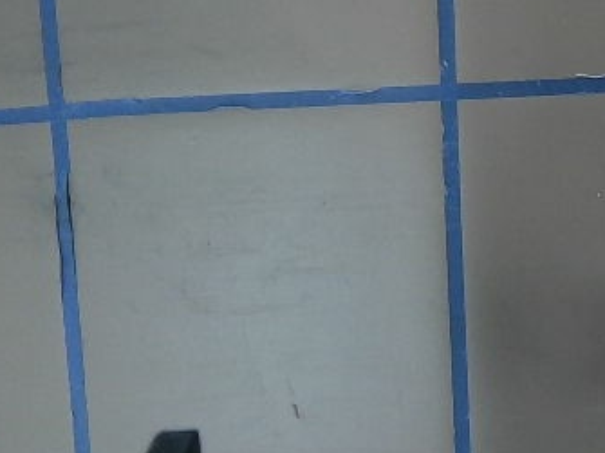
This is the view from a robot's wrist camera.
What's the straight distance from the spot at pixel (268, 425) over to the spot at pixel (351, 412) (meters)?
0.05 meters
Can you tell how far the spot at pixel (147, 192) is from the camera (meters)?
0.53 meters
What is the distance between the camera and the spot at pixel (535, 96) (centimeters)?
48 centimeters
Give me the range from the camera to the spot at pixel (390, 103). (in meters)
0.50 meters
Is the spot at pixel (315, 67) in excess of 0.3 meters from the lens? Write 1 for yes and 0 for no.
1
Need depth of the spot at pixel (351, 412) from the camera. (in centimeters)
53 centimeters
